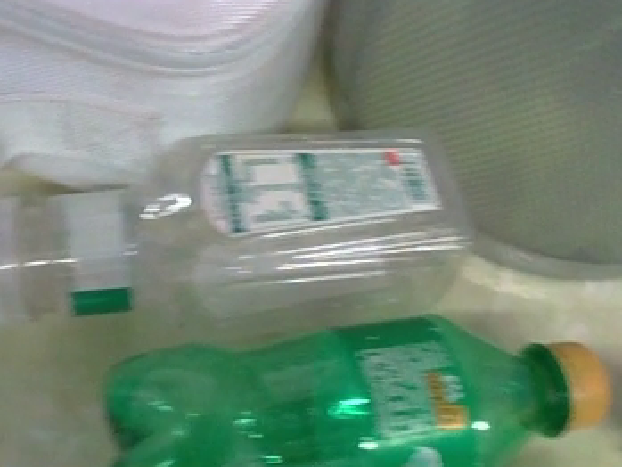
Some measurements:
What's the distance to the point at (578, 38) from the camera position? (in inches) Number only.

7.5

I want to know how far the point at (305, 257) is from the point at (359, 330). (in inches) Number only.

1.1

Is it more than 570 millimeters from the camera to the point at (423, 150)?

No

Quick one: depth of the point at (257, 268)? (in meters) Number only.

0.215

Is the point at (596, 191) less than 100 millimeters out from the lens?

No

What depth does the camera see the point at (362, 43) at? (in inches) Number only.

10.8

